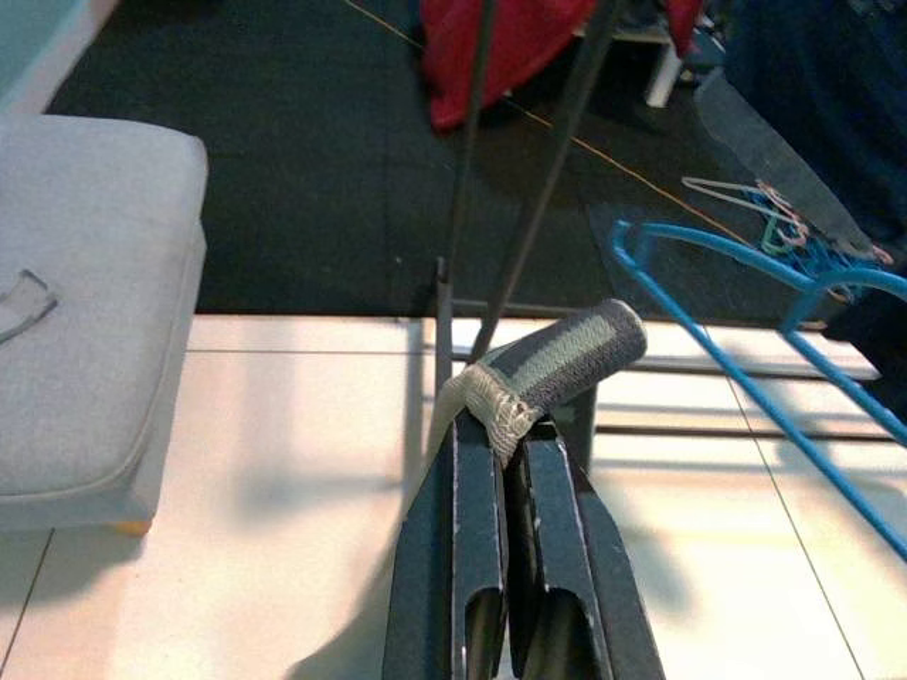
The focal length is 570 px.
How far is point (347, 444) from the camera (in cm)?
89.3
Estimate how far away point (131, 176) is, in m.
0.71
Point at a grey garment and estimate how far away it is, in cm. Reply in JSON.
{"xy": [731, 121], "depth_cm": 49.1}
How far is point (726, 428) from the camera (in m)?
0.99
